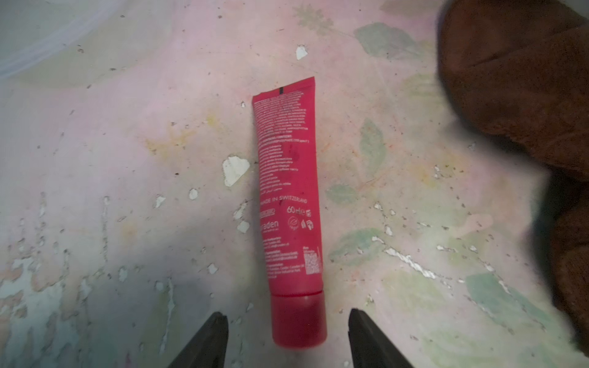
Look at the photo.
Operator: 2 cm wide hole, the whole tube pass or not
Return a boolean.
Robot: false
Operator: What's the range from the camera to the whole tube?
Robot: approx. 11 cm
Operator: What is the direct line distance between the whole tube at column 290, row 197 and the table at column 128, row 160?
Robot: approx. 12 cm
